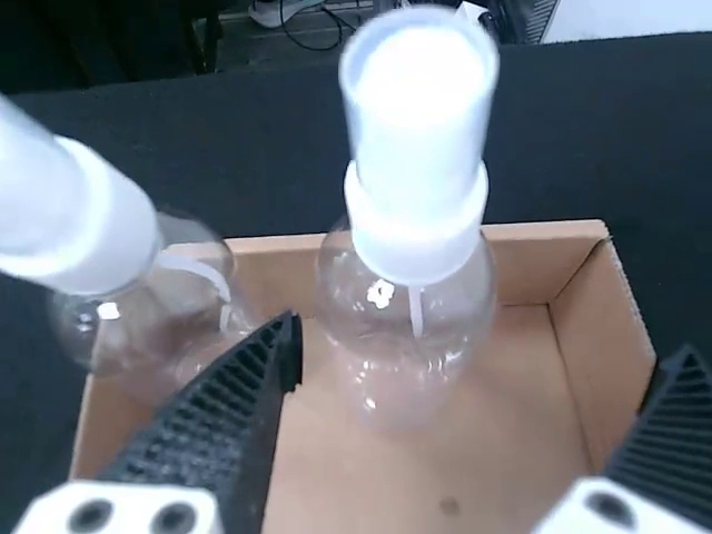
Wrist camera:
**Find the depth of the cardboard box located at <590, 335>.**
17.0 centimetres

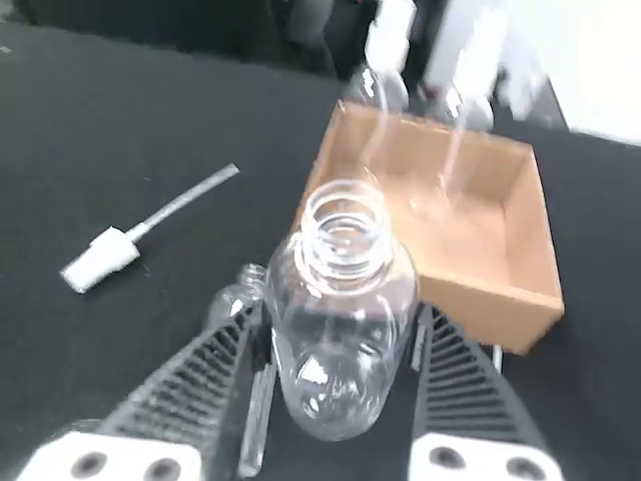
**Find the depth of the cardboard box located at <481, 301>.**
25.0 centimetres

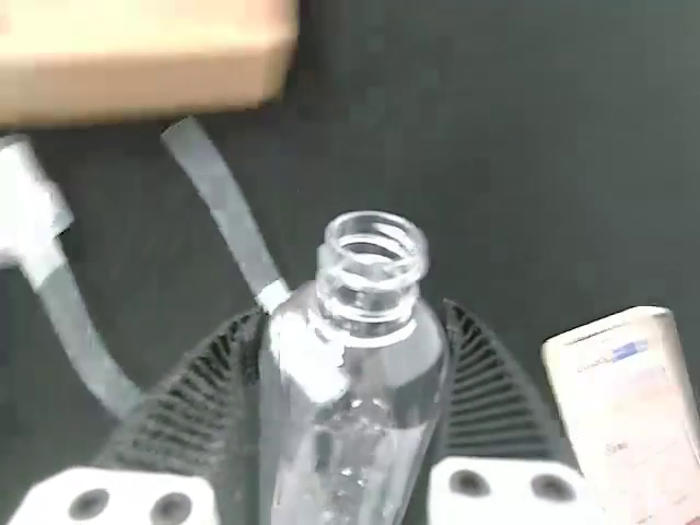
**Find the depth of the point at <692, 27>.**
31.9 centimetres

